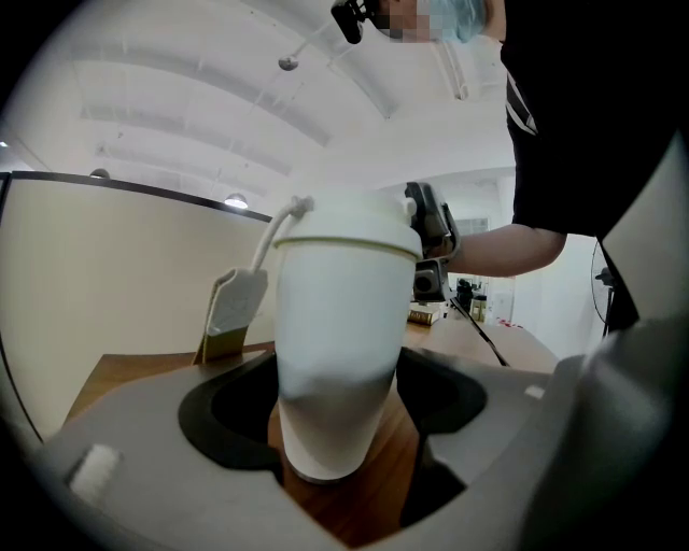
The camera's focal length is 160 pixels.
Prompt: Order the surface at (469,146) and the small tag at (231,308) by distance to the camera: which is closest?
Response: It looks like the small tag at (231,308) is nearer.

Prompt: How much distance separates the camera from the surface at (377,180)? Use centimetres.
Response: Around 231.8 cm.

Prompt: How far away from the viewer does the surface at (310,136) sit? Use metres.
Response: 2.812 m, roughly.

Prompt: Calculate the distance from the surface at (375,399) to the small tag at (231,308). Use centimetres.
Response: Around 8.1 cm.

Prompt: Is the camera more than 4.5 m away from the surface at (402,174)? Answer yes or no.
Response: No.

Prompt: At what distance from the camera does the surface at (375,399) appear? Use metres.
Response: The surface at (375,399) sits about 0.070 m away.

